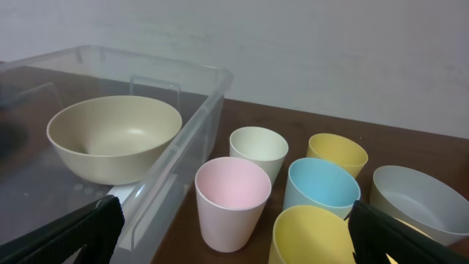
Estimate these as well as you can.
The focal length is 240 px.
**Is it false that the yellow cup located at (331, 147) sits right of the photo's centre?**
no

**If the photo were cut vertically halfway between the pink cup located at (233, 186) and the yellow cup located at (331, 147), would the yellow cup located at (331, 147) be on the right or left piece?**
right

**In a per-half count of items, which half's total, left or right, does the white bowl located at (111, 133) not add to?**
right

